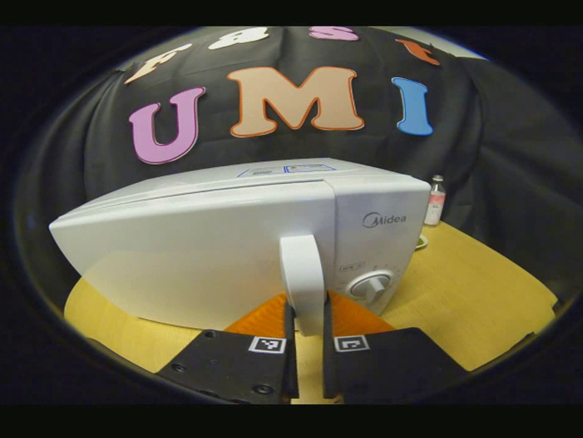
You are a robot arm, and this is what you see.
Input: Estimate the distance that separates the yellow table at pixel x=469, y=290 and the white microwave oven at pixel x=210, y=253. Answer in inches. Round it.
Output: 15 in
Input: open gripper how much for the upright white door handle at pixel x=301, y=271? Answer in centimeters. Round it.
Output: 2 cm
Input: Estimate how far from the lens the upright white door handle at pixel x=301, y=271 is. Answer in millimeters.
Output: 105 mm
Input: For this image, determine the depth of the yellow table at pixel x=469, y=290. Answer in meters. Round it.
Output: 0.24 m
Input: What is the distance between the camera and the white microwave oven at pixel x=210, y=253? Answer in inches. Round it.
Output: 5 in
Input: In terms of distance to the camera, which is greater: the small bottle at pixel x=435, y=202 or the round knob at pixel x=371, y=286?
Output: the small bottle
